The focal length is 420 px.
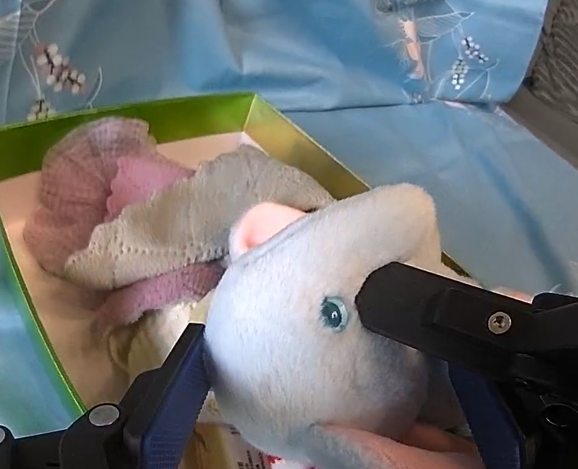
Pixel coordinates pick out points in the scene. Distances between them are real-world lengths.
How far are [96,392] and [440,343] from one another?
167 millimetres

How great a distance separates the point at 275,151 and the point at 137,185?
12.0 cm

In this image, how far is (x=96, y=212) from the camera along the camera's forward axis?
0.701ft

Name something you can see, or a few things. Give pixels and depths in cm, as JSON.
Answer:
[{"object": "grey-and-purple cloth", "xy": [147, 217], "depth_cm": 17.0}, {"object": "light blue plush elephant", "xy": [327, 336], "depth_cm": 9.6}]

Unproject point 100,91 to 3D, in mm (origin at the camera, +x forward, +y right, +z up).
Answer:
(307, -156, 114)

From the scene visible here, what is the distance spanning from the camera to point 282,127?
0.29m

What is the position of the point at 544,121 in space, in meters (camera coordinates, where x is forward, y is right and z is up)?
(0.749, 0.535, 0.239)

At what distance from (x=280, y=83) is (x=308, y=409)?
0.37 m

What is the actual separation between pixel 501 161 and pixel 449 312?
1.529ft

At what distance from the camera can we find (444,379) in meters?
0.10

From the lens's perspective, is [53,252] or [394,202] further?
[53,252]

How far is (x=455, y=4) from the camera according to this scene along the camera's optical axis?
0.48 metres

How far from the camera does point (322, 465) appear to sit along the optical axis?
94mm

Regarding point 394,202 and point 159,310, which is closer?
point 394,202

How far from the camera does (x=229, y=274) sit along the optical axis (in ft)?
0.35

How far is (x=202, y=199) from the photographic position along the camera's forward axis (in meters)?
0.18

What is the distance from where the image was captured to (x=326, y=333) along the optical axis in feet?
0.32

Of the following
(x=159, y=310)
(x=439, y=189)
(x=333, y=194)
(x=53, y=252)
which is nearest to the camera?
(x=159, y=310)
